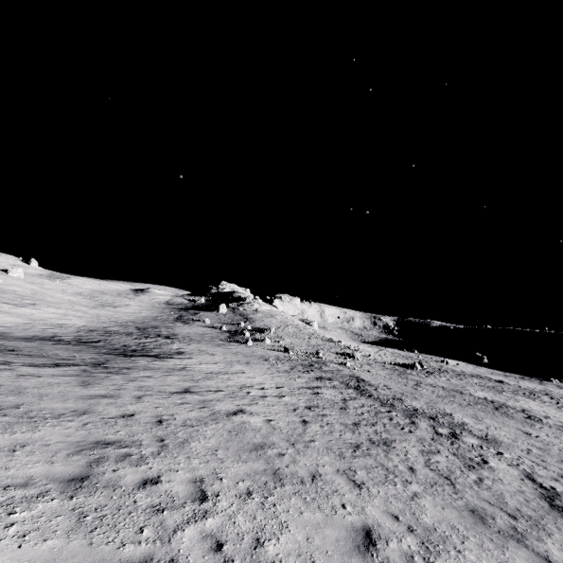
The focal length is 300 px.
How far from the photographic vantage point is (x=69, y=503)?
4.71 m

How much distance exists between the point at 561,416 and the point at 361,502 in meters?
35.8

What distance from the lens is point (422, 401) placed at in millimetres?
25121

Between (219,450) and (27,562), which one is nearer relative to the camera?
(27,562)

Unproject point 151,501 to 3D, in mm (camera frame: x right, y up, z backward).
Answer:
(-2216, -3772, -5254)

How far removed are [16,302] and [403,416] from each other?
191 ft

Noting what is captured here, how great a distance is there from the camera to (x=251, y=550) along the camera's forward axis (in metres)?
4.61

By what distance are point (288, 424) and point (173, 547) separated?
329 inches

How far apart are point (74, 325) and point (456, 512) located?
46.8m

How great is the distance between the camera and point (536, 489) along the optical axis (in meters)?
10.5

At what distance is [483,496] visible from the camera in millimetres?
9031

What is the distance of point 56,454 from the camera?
19.9ft

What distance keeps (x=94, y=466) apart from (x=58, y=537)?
2.14 meters

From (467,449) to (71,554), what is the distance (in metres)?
15.4

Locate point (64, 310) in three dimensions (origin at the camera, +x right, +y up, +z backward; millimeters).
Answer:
(-38695, -5447, -54235)

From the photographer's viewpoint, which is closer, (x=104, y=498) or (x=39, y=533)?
(x=39, y=533)

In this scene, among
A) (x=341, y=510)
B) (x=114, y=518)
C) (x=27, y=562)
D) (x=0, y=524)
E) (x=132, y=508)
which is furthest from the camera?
(x=341, y=510)

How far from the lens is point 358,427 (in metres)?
14.0

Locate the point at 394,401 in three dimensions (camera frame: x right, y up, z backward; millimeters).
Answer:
(8463, -9122, -22936)

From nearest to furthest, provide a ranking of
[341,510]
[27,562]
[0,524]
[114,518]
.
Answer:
1. [27,562]
2. [0,524]
3. [114,518]
4. [341,510]

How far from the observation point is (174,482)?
6.05m

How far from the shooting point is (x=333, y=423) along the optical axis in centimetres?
1387

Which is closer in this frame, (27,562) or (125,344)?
(27,562)
